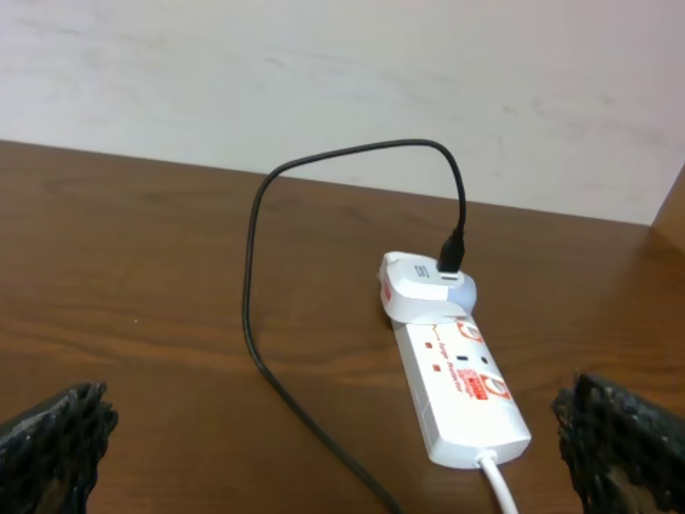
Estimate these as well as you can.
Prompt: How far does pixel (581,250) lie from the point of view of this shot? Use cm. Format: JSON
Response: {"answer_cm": 56.8}

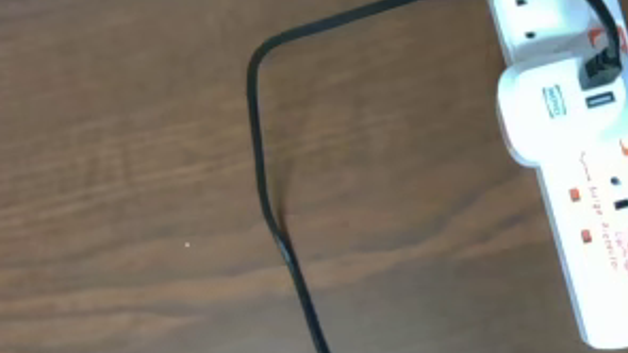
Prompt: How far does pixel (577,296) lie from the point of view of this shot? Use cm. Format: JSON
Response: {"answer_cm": 33.8}

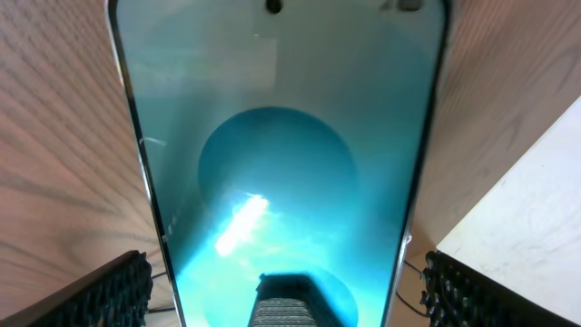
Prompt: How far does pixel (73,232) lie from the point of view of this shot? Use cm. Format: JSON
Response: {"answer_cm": 21.9}

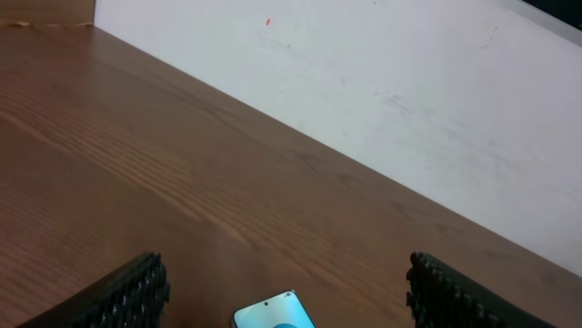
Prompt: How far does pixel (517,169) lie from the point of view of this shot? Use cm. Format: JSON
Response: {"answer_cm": 57.5}

